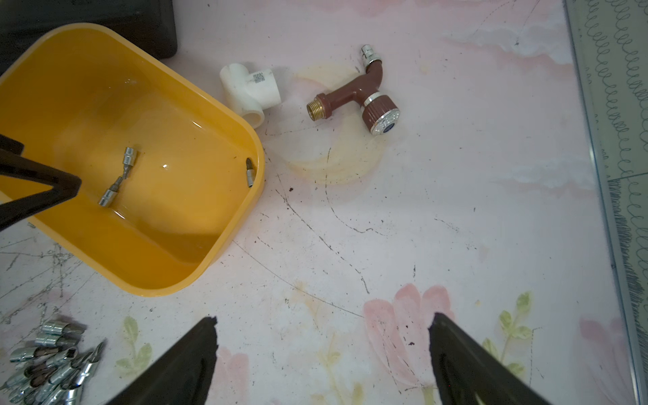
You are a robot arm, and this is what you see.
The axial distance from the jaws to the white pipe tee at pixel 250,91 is 20 centimetres.
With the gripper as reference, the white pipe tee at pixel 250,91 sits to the left.
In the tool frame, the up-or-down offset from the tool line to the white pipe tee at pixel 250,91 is 7 centimetres up.
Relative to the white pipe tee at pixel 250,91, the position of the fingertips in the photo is lower.
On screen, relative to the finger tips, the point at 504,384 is lower.
